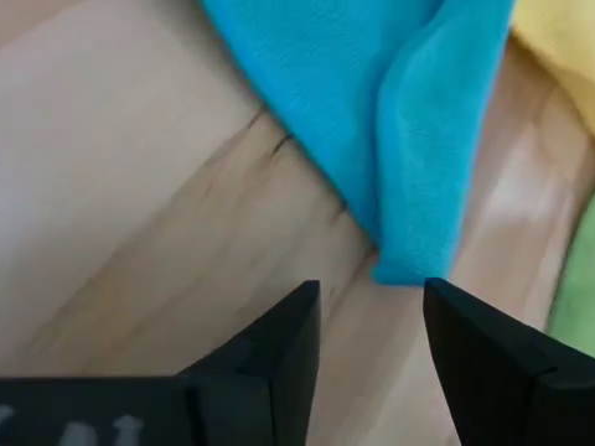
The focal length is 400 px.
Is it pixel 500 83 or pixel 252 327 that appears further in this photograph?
pixel 500 83

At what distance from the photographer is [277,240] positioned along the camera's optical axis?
110mm

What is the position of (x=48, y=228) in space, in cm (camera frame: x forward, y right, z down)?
(8.6, -5.0, 0.1)

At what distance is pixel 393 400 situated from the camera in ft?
0.40

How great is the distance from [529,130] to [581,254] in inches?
2.66

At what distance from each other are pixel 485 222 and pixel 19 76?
0.493ft

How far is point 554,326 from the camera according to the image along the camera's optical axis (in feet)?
0.55

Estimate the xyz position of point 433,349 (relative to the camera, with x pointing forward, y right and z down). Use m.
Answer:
(0.095, 0.033, 0.031)

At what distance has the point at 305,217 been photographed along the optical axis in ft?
0.38

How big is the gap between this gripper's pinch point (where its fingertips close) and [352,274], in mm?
14

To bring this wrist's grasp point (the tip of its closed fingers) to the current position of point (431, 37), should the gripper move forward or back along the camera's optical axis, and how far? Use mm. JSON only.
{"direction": "forward", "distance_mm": 27}

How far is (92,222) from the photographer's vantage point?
9.0 centimetres

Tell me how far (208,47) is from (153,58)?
1.5 centimetres

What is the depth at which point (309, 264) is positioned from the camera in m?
0.11

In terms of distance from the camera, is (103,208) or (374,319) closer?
(103,208)

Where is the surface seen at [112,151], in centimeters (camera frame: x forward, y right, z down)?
(9.3, -4.1, -1.6)

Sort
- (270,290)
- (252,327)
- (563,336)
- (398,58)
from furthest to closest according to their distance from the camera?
(563,336) > (398,58) > (270,290) > (252,327)

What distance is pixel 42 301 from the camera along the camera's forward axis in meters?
0.08

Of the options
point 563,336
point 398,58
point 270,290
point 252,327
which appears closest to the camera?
point 252,327

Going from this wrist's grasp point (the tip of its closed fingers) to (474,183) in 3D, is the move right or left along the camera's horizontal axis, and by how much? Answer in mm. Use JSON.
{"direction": "right", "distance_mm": 50}

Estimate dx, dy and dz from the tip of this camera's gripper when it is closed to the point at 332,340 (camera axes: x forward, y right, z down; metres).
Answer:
(0.006, -0.010, 0.013)

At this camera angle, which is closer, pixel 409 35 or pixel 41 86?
pixel 41 86

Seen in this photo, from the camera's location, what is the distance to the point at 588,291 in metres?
0.18

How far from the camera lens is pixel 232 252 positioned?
0.10 metres

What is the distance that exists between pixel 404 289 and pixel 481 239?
1.78 inches

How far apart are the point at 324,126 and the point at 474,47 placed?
2.71 inches
